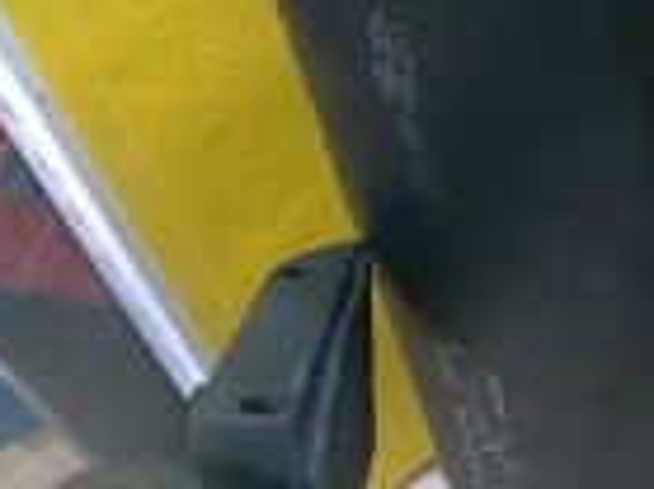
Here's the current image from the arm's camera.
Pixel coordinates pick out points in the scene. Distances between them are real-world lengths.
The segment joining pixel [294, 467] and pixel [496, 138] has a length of 2.7 cm.
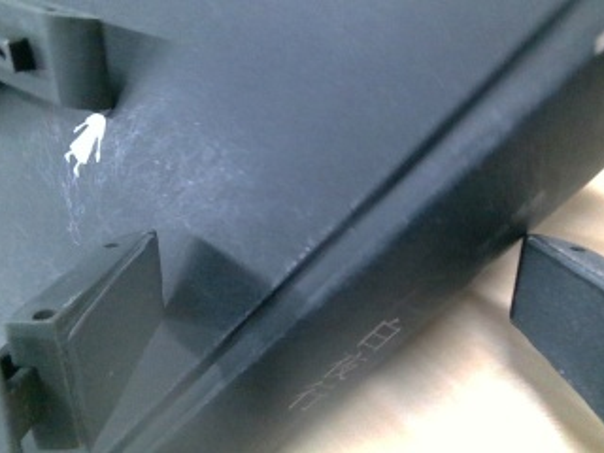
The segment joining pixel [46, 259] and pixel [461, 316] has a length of 13.2 cm.
